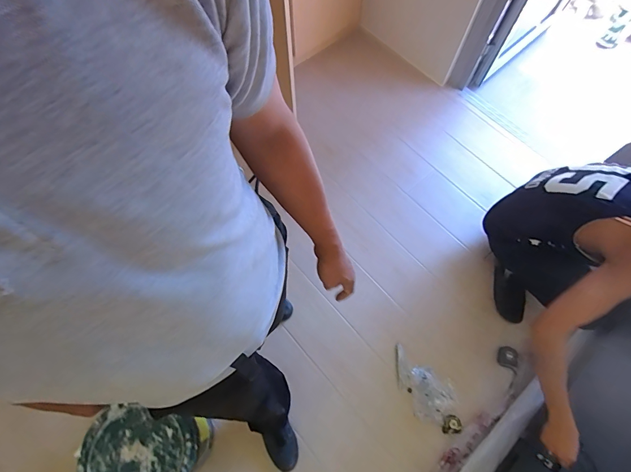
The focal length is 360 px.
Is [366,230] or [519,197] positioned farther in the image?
[366,230]

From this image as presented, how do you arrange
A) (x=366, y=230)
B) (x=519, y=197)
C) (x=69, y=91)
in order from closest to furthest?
(x=69, y=91) → (x=519, y=197) → (x=366, y=230)

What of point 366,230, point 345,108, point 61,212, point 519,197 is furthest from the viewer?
point 345,108

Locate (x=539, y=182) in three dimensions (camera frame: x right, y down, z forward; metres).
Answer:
(0.728, -0.176, 1.157)

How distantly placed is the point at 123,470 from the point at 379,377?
0.836m

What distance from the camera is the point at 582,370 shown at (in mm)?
1209

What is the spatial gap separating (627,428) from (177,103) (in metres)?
1.555

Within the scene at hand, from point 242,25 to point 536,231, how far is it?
120.4 cm

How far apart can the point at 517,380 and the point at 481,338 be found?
18.5cm

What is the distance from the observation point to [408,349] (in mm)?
1339

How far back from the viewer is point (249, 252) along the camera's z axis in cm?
35.7

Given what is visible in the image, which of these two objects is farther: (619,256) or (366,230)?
(366,230)

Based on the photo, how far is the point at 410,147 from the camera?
1.678 meters

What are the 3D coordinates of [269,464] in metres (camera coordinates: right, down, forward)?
(-0.161, 0.800, 1.241)

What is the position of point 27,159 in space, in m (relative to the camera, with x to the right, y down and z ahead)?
(-0.128, -0.034, 0.158)

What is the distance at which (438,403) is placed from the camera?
1258 mm

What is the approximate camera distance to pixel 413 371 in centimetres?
130.6

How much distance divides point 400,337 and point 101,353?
1235 mm

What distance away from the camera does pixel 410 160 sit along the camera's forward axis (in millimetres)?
1661

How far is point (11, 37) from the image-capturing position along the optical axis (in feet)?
0.449

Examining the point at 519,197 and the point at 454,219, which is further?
the point at 454,219

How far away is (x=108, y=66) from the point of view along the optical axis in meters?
0.163

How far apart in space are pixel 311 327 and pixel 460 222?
77.7cm
